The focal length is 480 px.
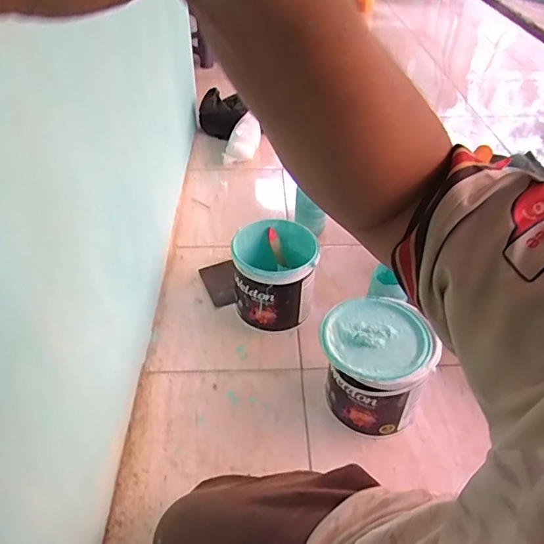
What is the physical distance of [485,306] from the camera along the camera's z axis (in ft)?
0.759

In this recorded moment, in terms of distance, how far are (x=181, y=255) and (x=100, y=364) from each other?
523 millimetres

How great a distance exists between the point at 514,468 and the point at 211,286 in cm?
86.7

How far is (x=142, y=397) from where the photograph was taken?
871mm

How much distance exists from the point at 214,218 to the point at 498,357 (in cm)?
114.5

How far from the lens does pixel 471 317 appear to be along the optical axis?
0.239 metres

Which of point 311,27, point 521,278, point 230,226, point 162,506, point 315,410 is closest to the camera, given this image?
point 311,27

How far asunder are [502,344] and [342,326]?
0.544 m

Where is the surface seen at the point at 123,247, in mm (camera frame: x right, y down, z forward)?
(-245, -41, 790)

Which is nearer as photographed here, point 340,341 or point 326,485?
point 326,485

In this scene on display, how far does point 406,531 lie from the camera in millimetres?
420

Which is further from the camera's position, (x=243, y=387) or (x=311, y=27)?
(x=243, y=387)

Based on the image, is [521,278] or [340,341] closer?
[521,278]

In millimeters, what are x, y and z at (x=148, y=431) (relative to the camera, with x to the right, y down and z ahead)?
(-214, 276, 827)

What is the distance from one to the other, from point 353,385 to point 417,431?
0.188 metres

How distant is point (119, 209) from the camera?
2.506 ft

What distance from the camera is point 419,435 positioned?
838 mm

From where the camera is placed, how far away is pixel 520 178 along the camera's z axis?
0.777ft

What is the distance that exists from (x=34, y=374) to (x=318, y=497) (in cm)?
33.0

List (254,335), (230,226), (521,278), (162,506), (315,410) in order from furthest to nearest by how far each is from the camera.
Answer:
(230,226) → (254,335) → (315,410) → (162,506) → (521,278)

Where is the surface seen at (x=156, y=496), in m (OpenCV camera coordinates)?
(-0.182, 0.353, 0.750)

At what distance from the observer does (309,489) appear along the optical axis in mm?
536

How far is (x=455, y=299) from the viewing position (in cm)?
24.4
